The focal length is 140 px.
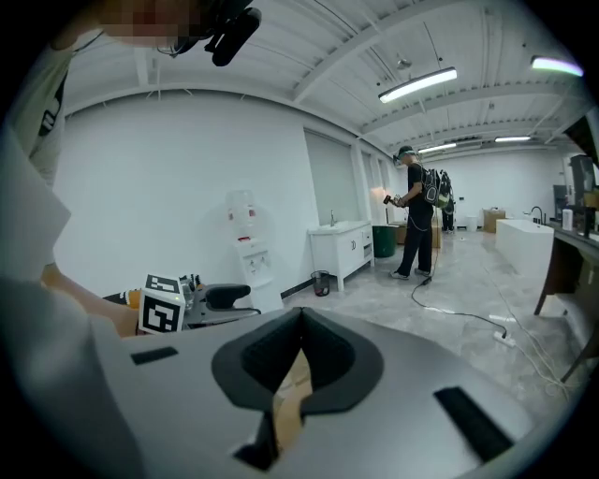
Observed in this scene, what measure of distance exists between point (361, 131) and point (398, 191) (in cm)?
262.6

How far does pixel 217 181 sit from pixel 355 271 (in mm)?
2401

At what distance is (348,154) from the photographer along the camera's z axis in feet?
9.98

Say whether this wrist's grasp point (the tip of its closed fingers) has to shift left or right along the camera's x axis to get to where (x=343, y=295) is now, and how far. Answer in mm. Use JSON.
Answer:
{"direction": "right", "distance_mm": 548}

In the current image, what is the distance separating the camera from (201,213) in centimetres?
126.5

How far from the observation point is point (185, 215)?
1174 mm

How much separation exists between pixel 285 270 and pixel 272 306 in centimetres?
54.4

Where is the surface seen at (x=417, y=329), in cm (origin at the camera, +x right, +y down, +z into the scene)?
(97.4, 75.2, 85.9)

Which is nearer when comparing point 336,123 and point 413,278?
point 413,278

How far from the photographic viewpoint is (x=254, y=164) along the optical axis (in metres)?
1.57

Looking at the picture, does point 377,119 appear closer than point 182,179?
No

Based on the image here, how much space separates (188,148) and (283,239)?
1.55 meters

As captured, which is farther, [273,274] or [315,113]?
[315,113]

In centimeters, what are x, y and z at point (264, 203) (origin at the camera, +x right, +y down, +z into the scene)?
(-45.2, -44.8, 166.8)

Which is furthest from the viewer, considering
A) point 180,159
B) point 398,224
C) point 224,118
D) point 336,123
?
point 398,224

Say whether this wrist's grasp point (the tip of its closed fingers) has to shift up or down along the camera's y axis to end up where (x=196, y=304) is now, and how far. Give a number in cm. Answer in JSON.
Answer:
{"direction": "down", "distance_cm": 5.6}

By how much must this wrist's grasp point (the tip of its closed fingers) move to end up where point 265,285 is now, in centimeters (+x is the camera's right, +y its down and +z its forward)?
(-35.1, 40.3, 123.9)

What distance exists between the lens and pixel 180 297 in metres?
0.15

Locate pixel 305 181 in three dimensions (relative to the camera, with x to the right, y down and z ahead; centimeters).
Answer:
(6.4, -88.9, 203.1)

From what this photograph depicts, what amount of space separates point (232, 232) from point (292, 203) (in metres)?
0.92

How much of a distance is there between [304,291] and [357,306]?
0.80 metres

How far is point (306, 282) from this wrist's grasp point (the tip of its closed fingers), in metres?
2.04

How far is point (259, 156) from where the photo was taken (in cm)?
160.5

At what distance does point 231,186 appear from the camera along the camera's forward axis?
1434 millimetres

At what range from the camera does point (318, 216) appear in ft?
7.70

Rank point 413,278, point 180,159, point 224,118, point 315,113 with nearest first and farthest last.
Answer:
point 180,159 → point 224,118 → point 413,278 → point 315,113

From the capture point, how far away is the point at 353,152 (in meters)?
3.05
